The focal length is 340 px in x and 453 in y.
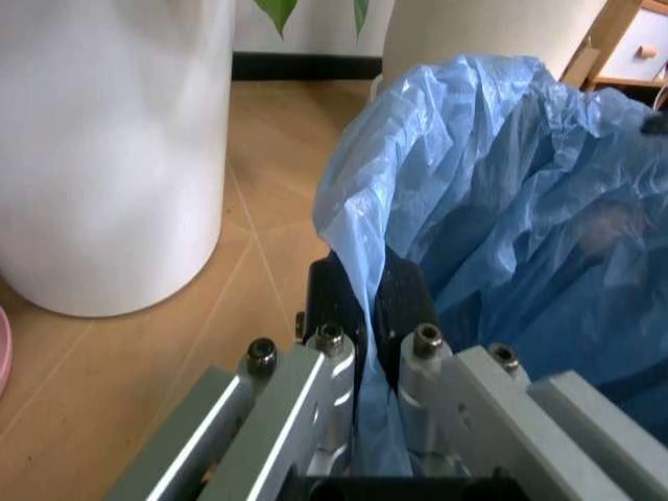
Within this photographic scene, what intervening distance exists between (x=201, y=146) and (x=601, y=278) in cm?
43.4

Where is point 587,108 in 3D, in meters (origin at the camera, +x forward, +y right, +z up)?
(0.170, 0.131, 0.055)

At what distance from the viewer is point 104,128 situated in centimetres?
34.2

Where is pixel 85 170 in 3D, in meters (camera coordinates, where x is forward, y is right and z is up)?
(0.358, -0.266, 0.064)

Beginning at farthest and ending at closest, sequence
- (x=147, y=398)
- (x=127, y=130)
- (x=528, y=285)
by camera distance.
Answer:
(x=147, y=398)
(x=127, y=130)
(x=528, y=285)

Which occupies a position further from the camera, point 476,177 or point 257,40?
point 257,40

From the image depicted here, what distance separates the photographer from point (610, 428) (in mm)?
61

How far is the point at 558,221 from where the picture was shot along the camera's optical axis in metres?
0.184

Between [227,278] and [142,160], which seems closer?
[142,160]

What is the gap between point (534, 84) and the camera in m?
0.166

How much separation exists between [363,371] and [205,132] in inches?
16.32

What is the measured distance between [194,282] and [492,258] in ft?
1.648

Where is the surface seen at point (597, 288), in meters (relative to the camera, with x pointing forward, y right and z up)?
(0.189, 0.151, -0.016)

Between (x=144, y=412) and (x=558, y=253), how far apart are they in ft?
1.599

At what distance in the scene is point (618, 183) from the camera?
6.78 inches

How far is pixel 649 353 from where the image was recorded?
18.1 cm

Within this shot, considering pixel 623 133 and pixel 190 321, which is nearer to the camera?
pixel 623 133

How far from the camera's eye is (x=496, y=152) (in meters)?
0.171

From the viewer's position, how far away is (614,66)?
4.274 ft

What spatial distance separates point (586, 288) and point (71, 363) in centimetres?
57.6

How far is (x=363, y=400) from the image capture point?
0.098 m

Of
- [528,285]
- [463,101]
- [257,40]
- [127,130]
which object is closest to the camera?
[463,101]
